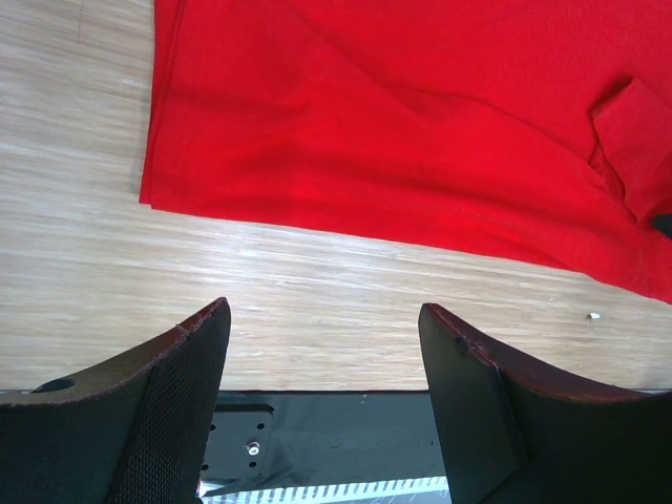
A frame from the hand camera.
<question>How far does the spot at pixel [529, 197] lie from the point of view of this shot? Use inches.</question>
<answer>14.1 in.</answer>
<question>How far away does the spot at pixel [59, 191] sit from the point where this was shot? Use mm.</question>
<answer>251 mm.</answer>
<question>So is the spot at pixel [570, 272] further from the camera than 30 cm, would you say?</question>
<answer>Yes.</answer>
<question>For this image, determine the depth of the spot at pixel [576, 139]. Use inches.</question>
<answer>14.0 in.</answer>
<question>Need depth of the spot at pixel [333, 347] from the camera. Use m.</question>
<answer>0.353 m.</answer>
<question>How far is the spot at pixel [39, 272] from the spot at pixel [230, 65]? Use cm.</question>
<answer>18.0 cm.</answer>
